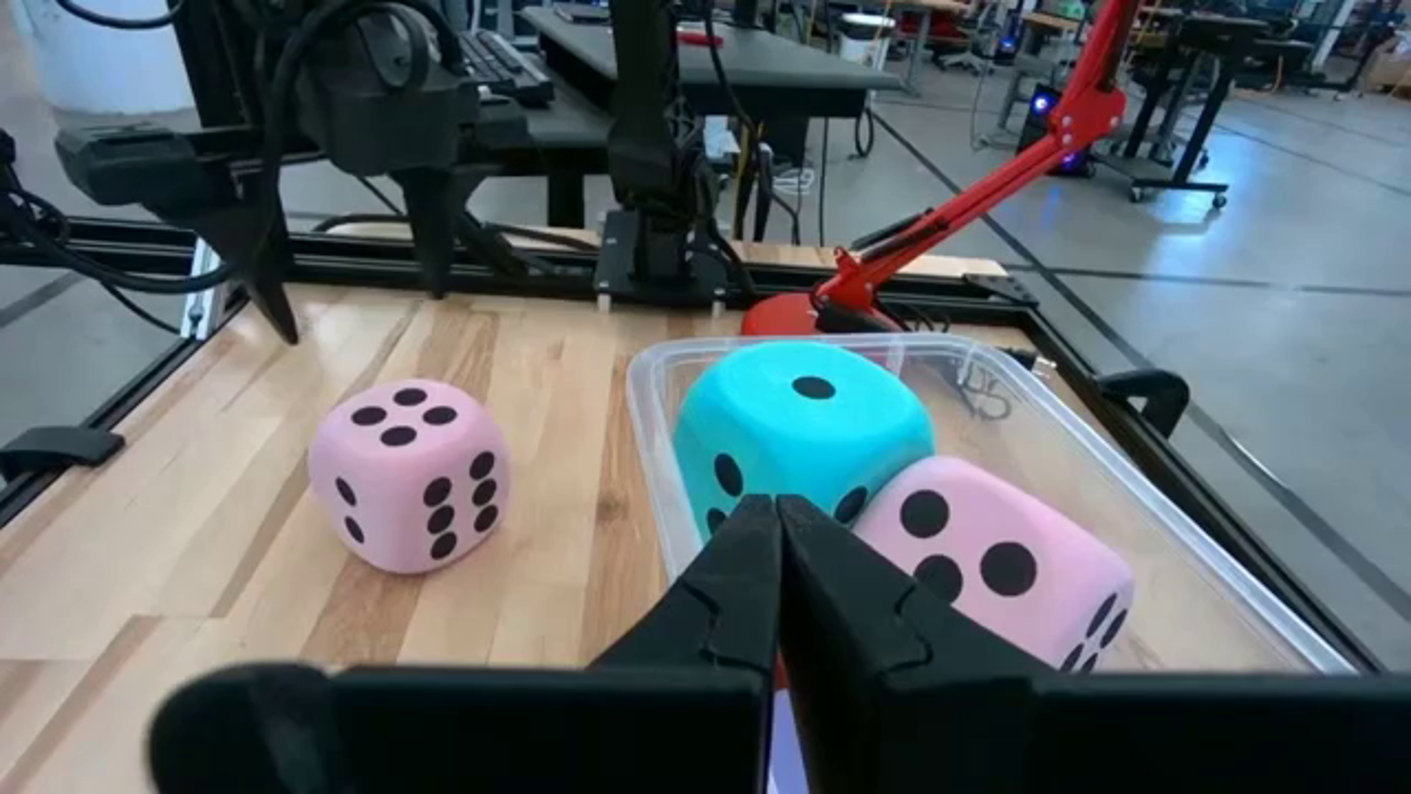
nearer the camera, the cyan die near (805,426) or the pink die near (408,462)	The cyan die
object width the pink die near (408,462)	9.6 centimetres
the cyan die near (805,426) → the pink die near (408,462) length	20.5 centimetres
